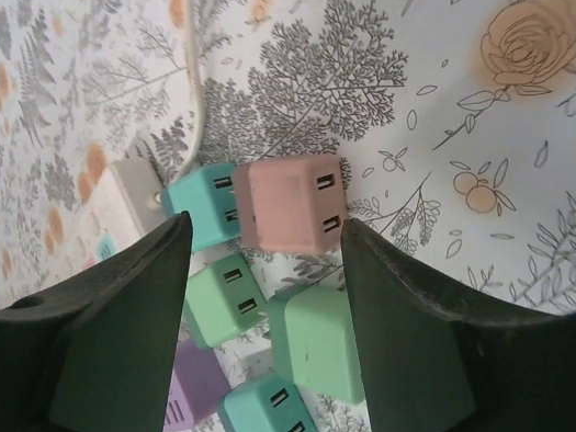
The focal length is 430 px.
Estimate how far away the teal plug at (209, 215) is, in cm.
21.8
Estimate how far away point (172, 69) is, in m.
0.267
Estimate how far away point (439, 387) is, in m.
0.063
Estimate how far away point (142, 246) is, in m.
0.111
